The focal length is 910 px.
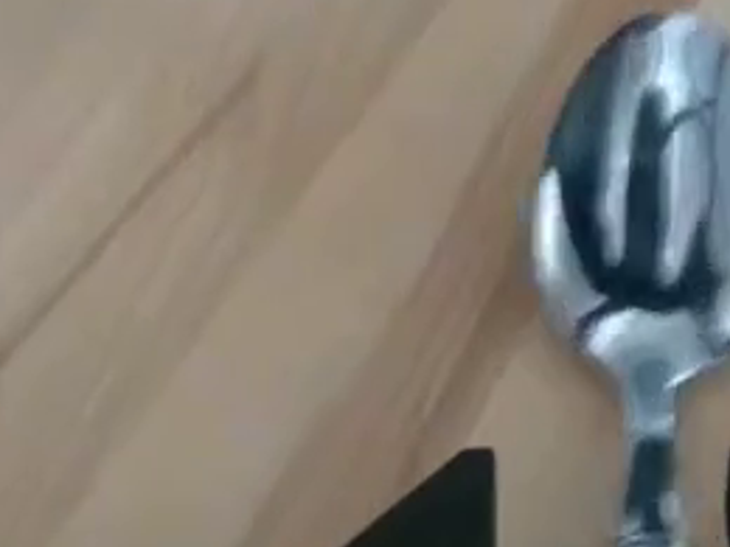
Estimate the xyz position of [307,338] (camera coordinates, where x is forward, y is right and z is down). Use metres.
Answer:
(0.152, -0.009, 0.011)

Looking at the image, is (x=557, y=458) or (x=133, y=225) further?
(x=133, y=225)

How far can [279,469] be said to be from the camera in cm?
13.9

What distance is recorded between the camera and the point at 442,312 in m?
0.151

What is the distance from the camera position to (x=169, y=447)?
0.472ft

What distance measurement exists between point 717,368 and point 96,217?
11.0 centimetres

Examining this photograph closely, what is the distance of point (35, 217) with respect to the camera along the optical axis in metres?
0.173

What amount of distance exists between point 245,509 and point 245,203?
0.057 m

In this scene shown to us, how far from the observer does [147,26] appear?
0.653 feet

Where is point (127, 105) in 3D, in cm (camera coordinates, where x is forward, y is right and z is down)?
(18.7, -4.4, -3.2)

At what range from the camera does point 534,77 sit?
179 millimetres

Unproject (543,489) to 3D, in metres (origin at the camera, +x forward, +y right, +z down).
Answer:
(0.131, 0.026, 0.032)

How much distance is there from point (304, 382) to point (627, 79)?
2.70 inches

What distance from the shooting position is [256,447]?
142 millimetres

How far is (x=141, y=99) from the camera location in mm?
187

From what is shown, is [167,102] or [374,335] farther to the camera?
[167,102]

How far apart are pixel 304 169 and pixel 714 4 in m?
0.093

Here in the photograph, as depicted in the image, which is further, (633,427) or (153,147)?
(153,147)

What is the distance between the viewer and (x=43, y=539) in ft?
0.453

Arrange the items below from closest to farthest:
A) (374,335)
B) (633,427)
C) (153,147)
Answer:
(633,427), (374,335), (153,147)

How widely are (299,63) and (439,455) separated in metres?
0.090

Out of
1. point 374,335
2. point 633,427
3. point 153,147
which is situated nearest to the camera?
point 633,427

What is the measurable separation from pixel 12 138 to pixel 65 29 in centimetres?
3.0
